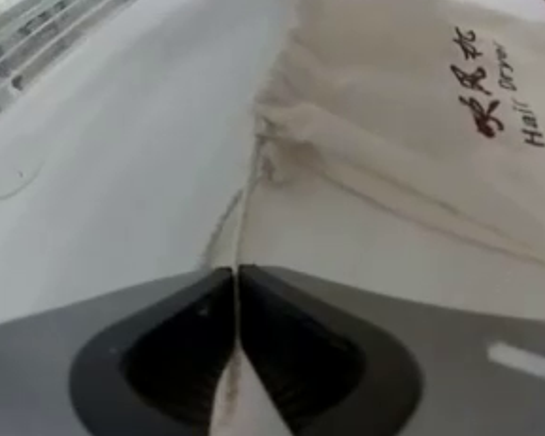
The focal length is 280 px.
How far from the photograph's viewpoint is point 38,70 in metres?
0.221

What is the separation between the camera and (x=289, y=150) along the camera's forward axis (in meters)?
0.159

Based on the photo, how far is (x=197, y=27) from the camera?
25.0 centimetres

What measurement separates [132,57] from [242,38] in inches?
4.53

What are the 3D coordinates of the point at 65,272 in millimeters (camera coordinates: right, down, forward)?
(-109, 36, 134)

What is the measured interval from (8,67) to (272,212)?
1.004 feet

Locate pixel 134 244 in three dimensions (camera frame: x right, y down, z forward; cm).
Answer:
(-7.2, 1.7, 14.3)

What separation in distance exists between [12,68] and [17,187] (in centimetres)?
16.0

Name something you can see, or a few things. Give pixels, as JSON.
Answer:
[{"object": "bag", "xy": [449, 108]}]

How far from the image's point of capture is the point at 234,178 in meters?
0.163

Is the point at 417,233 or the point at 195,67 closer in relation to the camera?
the point at 417,233

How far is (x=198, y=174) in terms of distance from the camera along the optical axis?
0.164 m

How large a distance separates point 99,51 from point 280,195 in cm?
27.1

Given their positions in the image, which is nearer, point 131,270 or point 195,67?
point 131,270

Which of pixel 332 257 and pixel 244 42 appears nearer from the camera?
pixel 332 257

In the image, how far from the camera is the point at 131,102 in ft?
0.643

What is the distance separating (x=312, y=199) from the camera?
0.518ft

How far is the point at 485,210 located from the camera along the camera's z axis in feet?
0.512
